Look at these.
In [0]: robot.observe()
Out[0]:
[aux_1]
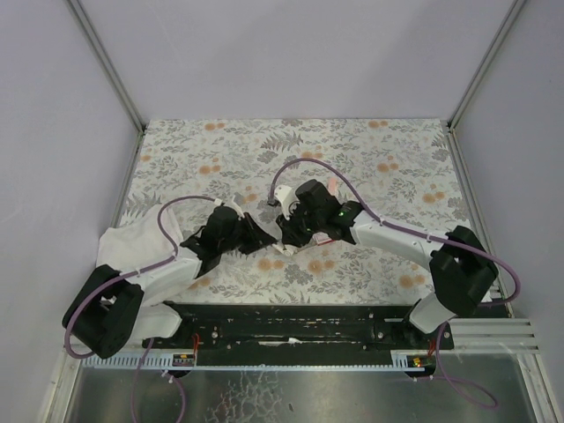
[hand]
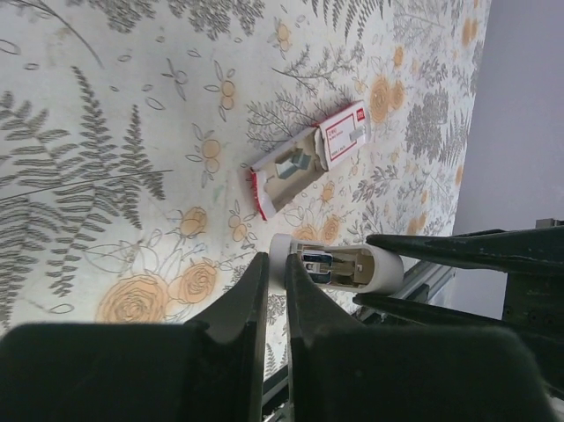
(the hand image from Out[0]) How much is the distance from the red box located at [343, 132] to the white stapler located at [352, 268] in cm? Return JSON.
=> {"estimate_cm": 15.7}
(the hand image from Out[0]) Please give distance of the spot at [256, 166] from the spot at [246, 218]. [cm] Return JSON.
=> {"estimate_cm": 3.6}
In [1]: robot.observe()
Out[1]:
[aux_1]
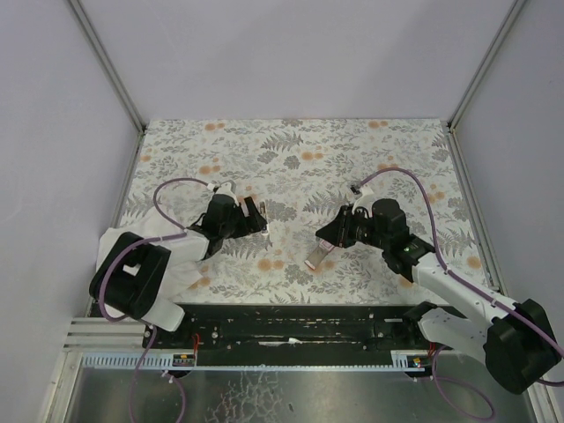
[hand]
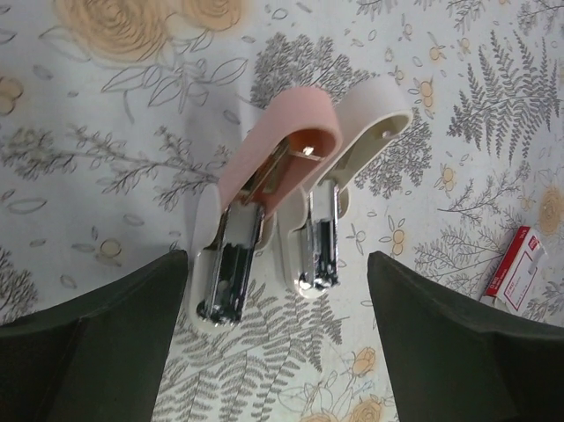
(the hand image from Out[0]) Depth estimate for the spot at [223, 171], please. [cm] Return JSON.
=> {"estimate_cm": 21.0}
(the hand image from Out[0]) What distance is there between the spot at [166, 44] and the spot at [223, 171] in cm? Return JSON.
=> {"estimate_cm": 7.4}
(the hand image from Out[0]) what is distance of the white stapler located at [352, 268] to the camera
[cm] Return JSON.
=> {"estimate_cm": 15.3}
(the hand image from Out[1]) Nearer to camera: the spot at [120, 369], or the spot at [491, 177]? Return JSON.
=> {"estimate": "spot at [120, 369]"}
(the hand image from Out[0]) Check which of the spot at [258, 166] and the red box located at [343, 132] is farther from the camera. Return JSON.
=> {"estimate": "red box located at [343, 132]"}
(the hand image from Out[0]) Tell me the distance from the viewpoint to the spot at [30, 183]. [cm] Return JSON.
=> {"estimate_cm": 13.6}
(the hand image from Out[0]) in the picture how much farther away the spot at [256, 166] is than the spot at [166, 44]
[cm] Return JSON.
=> {"estimate_cm": 5.7}
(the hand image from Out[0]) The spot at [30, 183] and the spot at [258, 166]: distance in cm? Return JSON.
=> {"estimate_cm": 12.4}
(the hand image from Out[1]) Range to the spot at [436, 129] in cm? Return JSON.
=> {"estimate_cm": 22.5}
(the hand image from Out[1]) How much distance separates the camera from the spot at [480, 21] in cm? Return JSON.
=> {"estimate_cm": 23.8}
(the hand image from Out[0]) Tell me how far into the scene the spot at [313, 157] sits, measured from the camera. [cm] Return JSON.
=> {"estimate_cm": 26.5}
